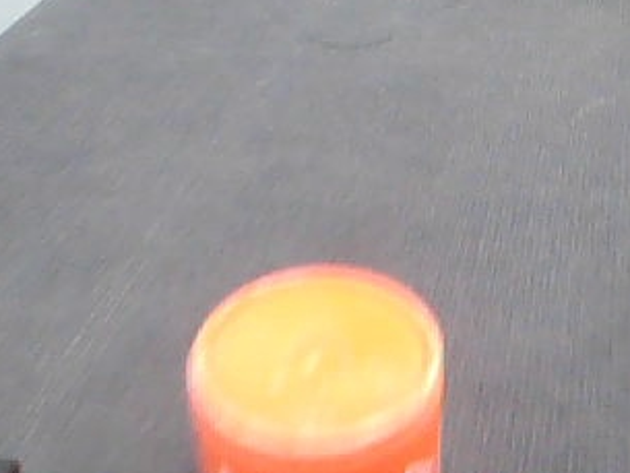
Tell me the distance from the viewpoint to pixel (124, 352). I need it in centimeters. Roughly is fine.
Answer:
Its depth is about 29 cm.
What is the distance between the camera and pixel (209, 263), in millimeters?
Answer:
325 mm.
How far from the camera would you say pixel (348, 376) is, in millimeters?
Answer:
Its depth is about 166 mm.
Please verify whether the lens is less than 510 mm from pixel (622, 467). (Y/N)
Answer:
Y.
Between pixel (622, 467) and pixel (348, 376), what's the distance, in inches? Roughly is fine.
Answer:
Somewhere around 5 in.
